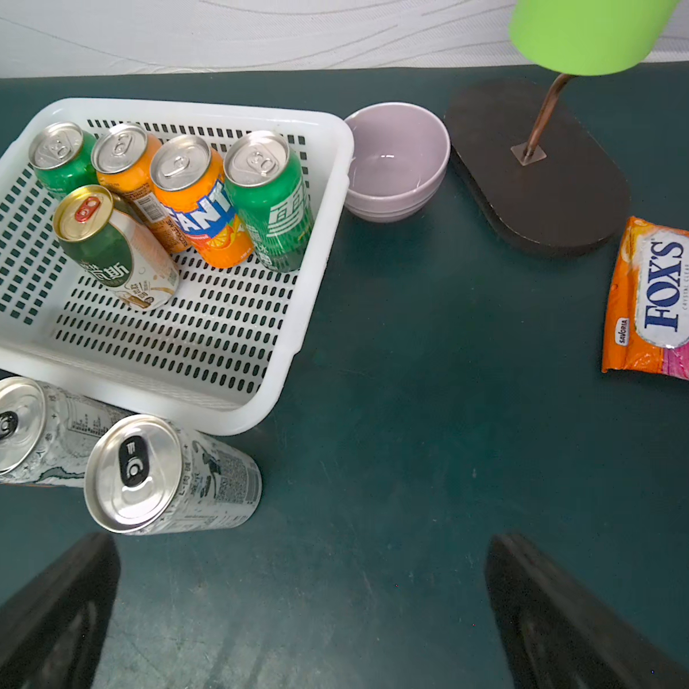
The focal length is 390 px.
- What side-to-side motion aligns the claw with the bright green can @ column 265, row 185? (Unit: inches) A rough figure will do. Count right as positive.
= -1
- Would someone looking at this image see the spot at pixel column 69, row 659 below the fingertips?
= yep
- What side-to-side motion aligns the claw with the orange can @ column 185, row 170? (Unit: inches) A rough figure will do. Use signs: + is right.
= -4
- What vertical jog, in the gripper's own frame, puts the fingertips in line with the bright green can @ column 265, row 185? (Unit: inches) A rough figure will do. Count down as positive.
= -2
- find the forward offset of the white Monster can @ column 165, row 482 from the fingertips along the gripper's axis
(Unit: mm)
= 82
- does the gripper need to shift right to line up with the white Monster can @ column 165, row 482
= nope
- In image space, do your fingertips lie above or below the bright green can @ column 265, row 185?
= below
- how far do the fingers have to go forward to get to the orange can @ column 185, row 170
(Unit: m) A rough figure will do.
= 0.28
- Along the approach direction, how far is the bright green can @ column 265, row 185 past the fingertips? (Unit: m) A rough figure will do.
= 0.26
